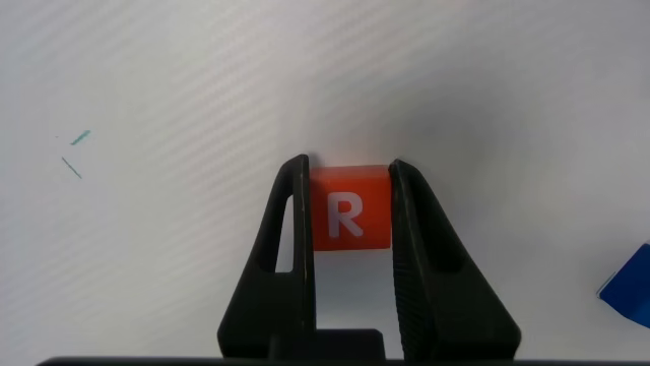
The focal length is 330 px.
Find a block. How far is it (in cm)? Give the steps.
Pixel: (350, 188)
Edges: (349, 167), (352, 249)
Span in the image = sqrt((352 - 349)^2 + (249 - 167)^2) = 82 px
True span: about 3.1 cm
Distance from the camera = focal length * true span / span in the image = 330 * 3.1 / 82 = 12.5 cm
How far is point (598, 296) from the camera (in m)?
0.14
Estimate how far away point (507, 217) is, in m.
0.13
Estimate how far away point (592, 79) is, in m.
0.12
